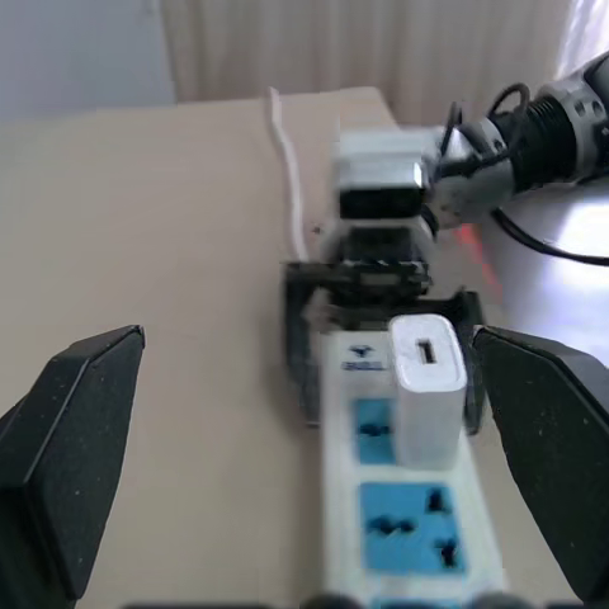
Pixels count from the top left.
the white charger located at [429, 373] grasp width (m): 0.024
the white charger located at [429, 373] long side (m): 0.061
